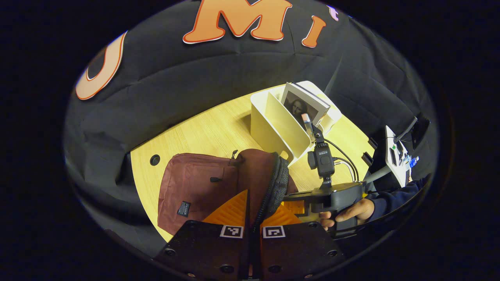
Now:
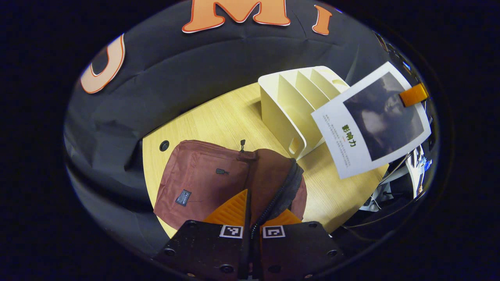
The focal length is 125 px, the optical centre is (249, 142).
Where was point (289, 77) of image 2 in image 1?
[276, 93]
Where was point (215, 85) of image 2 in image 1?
[205, 99]
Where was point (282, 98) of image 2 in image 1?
[269, 113]
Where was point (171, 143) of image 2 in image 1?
[162, 157]
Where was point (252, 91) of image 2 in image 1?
[239, 106]
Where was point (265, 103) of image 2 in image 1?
[254, 118]
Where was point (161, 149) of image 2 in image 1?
[152, 163]
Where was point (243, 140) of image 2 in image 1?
[234, 154]
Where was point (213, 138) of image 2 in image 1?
[204, 152]
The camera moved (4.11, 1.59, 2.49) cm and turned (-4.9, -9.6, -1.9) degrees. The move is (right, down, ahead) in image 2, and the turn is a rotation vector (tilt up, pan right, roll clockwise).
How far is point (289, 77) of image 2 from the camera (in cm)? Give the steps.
In image 1: (276, 93)
Lens distortion: too large to triangulate
Depth by eye: about 34.2 cm
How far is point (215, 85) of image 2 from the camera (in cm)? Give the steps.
In image 1: (205, 99)
Lens distortion: too large to triangulate
Depth by eye: about 42.6 cm
